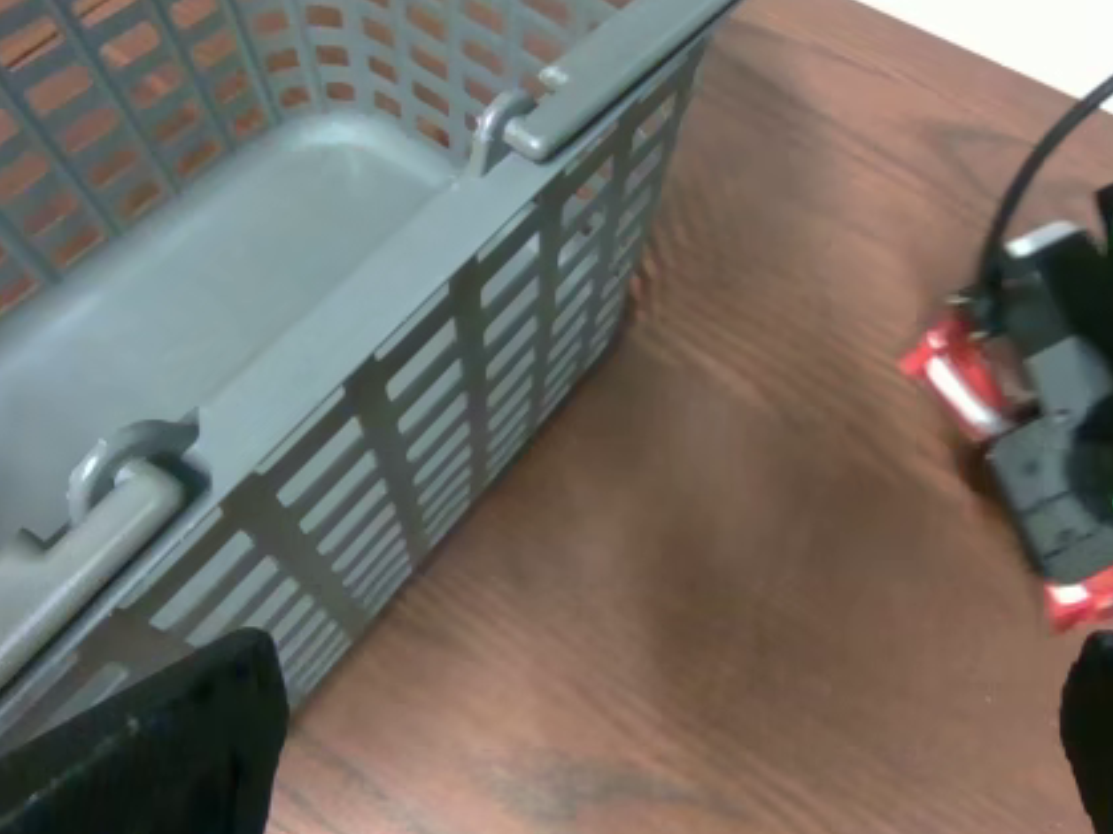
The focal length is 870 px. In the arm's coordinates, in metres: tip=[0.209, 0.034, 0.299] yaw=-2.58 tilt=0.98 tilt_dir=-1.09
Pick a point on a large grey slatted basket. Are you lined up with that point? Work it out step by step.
Large grey slatted basket: pixel (144, 466)
Spot straight below the gripper: (571, 813)
Error right in the picture: about -0.080 m
Error up in the picture: about 0.038 m
Picture right, in the arm's axes = (cos(yaw), sin(yaw)) = (cos(-2.58), sin(-2.58)) = (-0.846, -0.533)
Picture up, in the arm's axes = (-sin(yaw), cos(yaw)) = (0.533, -0.846)
Move = error right * picture right + error up * picture up = -0.080 * (-0.846, -0.533) + 0.038 * (0.533, -0.846) = (0.088, 0.010) m
New position = tip + move = (0.209, 0.034) + (0.088, 0.010) = (0.297, 0.044) m
Length of the move = sqrt(0.088^2 + 0.010^2) = 0.089 m
Lined up (within 0.02 m)? 0.089 >= 0.02, so no
